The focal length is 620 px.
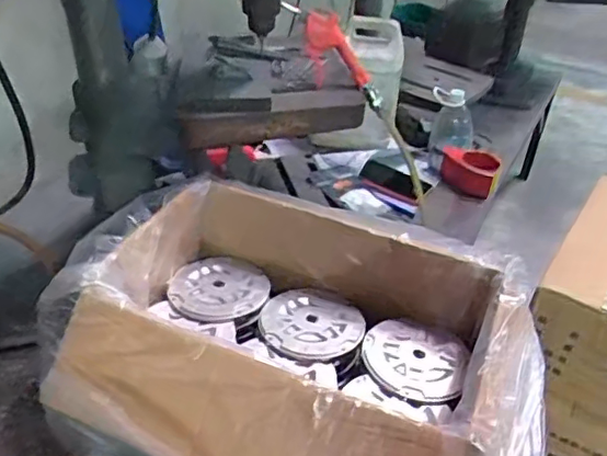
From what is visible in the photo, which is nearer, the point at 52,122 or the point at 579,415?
the point at 579,415

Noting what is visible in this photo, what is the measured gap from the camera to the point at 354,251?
31.78 inches

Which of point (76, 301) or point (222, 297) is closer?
point (76, 301)

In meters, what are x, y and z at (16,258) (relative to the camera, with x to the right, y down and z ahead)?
(-0.462, 0.049, 1.003)

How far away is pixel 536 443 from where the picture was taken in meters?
0.671

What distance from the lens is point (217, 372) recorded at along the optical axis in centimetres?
61.5

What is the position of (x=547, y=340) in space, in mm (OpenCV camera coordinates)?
(416, 192, 1061)

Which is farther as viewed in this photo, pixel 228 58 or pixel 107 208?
pixel 107 208

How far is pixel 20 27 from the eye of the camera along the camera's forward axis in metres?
1.180

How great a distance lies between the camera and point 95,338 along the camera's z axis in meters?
0.666

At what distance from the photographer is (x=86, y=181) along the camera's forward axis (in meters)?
0.986

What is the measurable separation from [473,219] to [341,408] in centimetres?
63.4

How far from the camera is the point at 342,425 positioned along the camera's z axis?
0.575 metres

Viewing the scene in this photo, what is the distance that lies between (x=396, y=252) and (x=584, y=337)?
0.450 metres

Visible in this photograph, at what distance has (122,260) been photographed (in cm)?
75.1

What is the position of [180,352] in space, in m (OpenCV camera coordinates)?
(-0.125, 0.126, 0.629)

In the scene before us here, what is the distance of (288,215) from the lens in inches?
31.73

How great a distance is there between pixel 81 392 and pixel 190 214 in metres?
0.261

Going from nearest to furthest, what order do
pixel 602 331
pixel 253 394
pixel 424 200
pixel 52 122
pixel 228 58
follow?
1. pixel 253 394
2. pixel 228 58
3. pixel 602 331
4. pixel 424 200
5. pixel 52 122

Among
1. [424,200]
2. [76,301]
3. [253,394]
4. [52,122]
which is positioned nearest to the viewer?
[253,394]

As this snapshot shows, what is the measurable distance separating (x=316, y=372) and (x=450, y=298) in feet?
0.675

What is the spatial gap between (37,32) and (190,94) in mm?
549

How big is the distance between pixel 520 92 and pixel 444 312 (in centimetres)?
118.6
